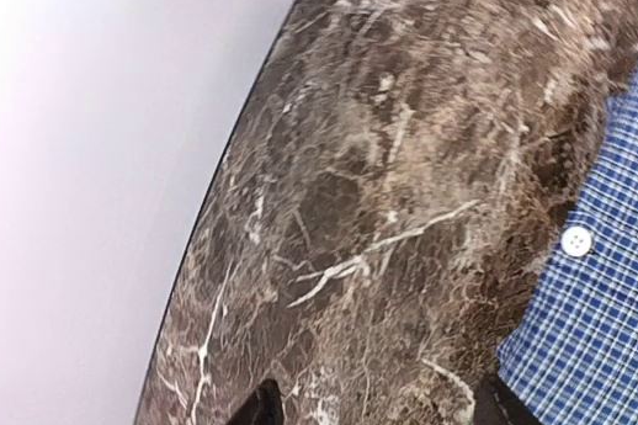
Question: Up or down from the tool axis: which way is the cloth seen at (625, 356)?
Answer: down

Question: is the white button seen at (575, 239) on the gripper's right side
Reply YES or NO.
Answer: YES

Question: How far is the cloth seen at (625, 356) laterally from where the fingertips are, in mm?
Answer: right 98

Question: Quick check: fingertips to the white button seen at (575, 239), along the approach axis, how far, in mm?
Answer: 75

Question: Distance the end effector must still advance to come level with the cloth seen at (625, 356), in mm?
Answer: 32

